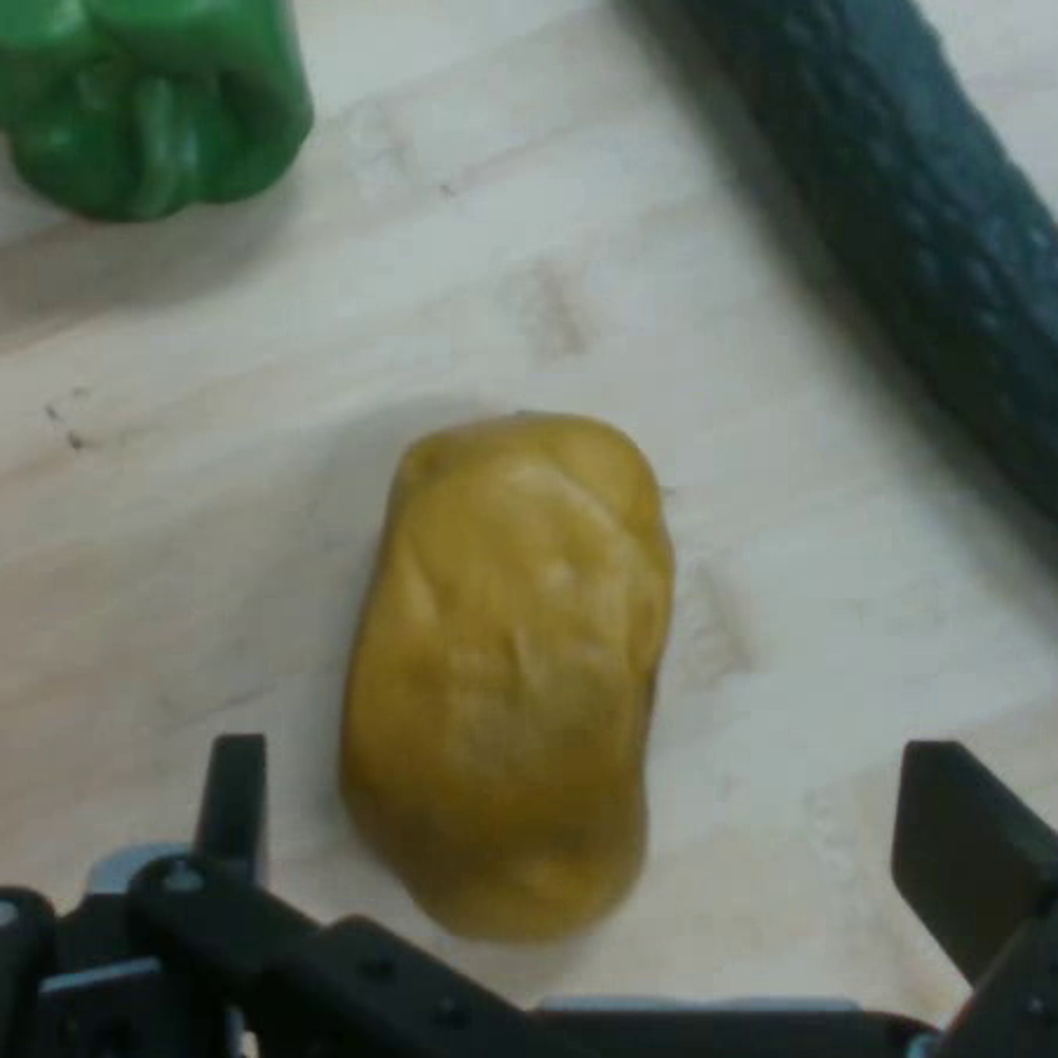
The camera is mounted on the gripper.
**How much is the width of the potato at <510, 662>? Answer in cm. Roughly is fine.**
5 cm.

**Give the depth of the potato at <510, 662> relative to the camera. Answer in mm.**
227 mm.

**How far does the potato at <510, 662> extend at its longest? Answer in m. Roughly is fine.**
0.09 m.

